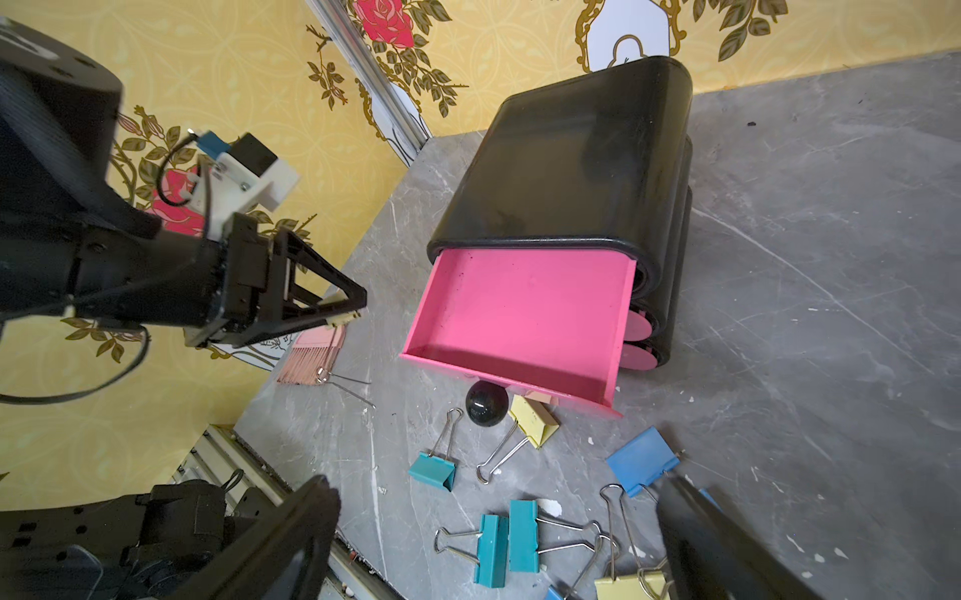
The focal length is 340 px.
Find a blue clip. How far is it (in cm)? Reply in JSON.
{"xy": [645, 459], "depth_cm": 28.5}
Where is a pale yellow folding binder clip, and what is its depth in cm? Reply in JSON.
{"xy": [532, 417], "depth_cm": 34.2}
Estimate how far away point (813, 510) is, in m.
0.241
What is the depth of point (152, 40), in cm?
50.6
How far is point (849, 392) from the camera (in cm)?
26.6
